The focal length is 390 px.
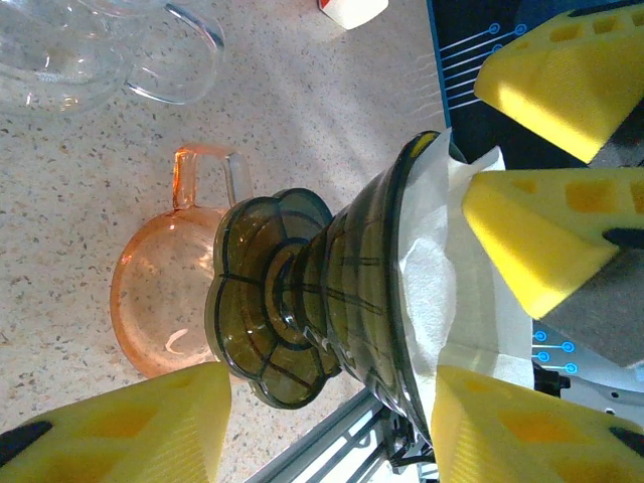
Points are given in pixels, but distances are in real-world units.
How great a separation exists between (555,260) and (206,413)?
8.5cm

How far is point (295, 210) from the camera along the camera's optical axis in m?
0.179

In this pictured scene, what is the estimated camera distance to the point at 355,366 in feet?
0.395

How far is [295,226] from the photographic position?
178 millimetres

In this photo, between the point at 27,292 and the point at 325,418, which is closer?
the point at 27,292

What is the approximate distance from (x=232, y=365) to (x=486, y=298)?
0.103 meters

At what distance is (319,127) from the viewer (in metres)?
0.367

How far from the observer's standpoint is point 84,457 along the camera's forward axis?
0.057 meters

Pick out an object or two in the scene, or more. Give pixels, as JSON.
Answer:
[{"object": "dark olive glass dripper", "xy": [301, 293]}, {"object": "orange glass mug", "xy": [151, 302]}]

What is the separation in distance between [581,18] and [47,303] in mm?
245

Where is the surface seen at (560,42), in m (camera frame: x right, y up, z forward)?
(0.082, 0.068, 0.134)

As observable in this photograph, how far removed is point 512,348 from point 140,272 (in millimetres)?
183

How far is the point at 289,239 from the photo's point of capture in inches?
6.84

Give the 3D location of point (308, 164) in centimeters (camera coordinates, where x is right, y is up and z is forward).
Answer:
(-1.2, 6.8, 34.7)

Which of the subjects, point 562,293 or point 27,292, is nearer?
point 562,293

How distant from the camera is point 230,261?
0.146m

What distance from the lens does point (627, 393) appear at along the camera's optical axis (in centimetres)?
35.3

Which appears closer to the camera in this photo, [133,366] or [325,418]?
[133,366]
